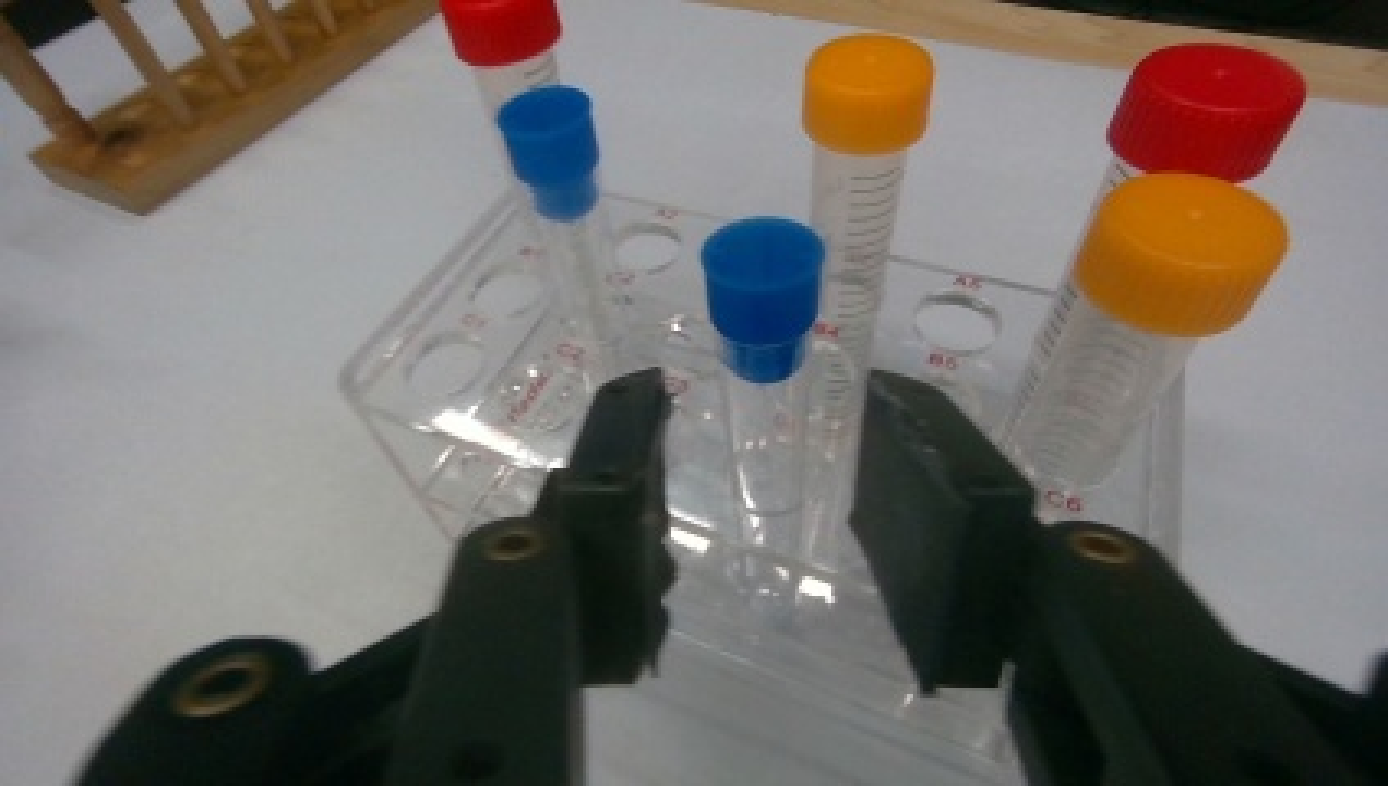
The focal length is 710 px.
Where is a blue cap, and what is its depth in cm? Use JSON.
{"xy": [548, 116], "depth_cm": 12.0}
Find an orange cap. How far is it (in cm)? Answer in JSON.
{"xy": [1183, 250], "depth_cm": 8.4}
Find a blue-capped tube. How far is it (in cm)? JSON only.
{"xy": [764, 253], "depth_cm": 9.6}
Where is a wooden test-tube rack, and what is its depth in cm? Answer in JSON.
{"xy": [132, 155], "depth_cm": 31.3}
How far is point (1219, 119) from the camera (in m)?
0.093
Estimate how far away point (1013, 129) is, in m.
0.306
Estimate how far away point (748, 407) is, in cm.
9.6
